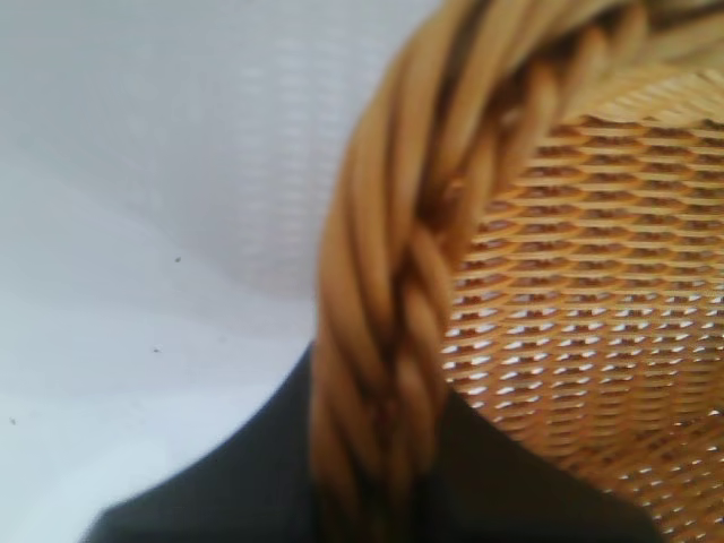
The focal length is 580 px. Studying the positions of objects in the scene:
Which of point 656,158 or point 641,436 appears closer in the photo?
point 656,158

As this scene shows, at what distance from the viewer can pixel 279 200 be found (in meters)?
0.202

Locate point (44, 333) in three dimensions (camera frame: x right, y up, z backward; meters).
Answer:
(-0.109, -0.026, -0.197)

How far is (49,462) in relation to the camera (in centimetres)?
21.7

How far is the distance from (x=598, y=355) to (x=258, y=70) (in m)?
0.149

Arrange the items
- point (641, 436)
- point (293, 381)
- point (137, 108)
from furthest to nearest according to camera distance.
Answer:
point (641, 436), point (137, 108), point (293, 381)

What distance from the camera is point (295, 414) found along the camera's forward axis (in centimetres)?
8.6

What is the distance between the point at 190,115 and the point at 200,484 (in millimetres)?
142

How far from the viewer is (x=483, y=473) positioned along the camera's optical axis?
67 mm

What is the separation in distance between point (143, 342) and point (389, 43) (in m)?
0.134

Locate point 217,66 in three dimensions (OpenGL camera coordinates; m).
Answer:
(-0.046, 0.058, -0.180)

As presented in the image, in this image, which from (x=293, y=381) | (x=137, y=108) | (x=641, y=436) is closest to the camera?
(x=293, y=381)

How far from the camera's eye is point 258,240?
8.09 inches

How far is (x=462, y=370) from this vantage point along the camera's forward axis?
19.3 centimetres

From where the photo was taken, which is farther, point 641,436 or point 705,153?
point 641,436

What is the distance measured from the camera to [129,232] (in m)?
0.192

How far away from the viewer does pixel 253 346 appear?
0.728 ft

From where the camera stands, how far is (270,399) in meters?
0.091

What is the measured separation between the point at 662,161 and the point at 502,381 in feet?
0.284

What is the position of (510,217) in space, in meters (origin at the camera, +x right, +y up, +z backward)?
(0.042, 0.011, -0.175)

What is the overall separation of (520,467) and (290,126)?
14.7 centimetres

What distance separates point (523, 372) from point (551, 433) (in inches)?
1.07

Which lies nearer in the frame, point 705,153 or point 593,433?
point 705,153
